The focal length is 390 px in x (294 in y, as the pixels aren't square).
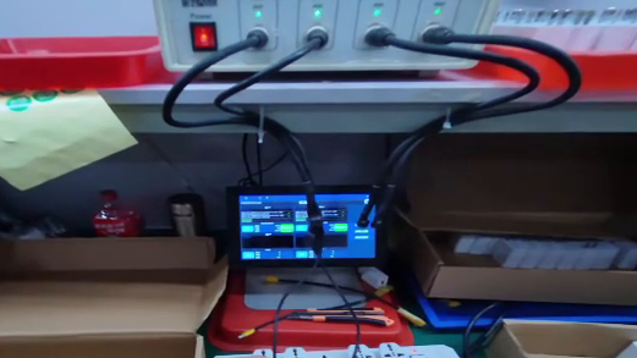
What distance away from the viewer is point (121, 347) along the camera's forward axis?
1.681 feet

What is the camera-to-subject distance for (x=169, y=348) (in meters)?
0.53

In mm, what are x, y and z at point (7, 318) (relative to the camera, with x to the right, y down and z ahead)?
(-505, 286, 516)

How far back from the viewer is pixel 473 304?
0.71 metres

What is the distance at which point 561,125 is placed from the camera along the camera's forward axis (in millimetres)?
464

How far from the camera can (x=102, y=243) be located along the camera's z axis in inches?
28.05

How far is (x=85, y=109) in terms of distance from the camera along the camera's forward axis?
1.310 feet

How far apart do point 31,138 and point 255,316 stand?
0.45 metres

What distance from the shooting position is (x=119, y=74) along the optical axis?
430 mm

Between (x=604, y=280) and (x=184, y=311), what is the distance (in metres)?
0.68

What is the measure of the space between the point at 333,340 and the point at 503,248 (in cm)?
43.1

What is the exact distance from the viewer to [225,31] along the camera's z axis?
0.44 metres

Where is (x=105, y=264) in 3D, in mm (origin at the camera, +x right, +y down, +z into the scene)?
(-402, 202, 663)

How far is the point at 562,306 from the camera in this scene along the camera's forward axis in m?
0.68

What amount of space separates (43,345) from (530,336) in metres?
0.75

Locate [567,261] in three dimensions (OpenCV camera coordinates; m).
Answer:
(0.475, 0.216, 0.796)

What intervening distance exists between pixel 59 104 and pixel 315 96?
256mm
